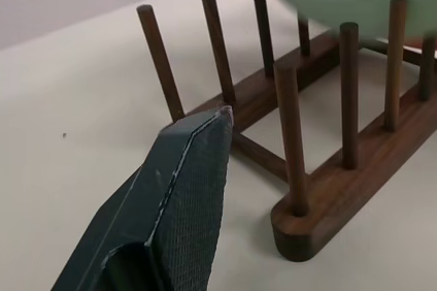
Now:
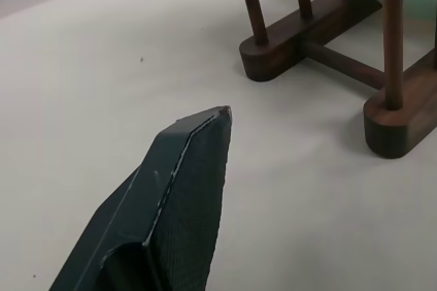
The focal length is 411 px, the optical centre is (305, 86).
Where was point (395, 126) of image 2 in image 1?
[298, 235]
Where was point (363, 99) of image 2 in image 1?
[276, 195]
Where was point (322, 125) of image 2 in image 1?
[234, 222]
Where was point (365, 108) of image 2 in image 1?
[273, 213]
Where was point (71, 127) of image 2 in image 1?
out of view
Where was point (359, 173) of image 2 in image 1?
[261, 280]
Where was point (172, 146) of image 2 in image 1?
on the gripper
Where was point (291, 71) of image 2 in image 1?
hidden
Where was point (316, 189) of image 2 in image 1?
out of view
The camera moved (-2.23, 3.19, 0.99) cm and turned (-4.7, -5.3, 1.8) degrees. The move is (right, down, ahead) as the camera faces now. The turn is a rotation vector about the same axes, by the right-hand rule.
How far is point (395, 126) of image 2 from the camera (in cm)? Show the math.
In image 1: (298, 235)
Lens distortion: small
Corrected for the turn = (298, 235) rotated by (4.7, 5.3, -1.8) degrees = (340, 198)
Parallax in y = 198 - 126 = 72 px
Pixels from centre = 198 - 86 = 112 px
Depth = (focal length * move down - pixels from centre * move ahead) / parallax = (411 * 3.19 - 112 * 0.99) / 72 = (1311.09 - 110.88) / 72 = 1200.21 / 72 = 16.7 cm
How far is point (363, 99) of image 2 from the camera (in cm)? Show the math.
In image 1: (276, 195)
Lens distortion: small
Corrected for the turn = (276, 195) rotated by (4.7, 5.3, -1.8) degrees = (317, 160)
Parallax in y = 160 - 99 = 61 px
Pixels from centre = 160 - 86 = 74 px
Depth = (focal length * move down - pixels from centre * move ahead) / parallax = (411 * 3.19 - 74 * 0.99) / 61 = (1311.09 - 73.26) / 61 = 1237.83 / 61 = 20.3 cm
